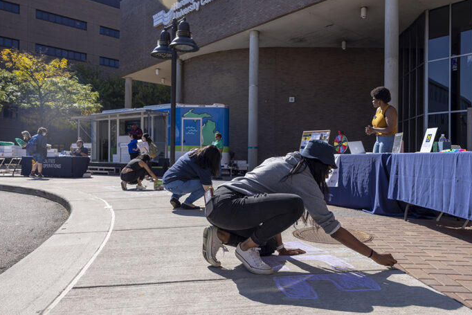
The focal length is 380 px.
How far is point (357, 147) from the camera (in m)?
7.38
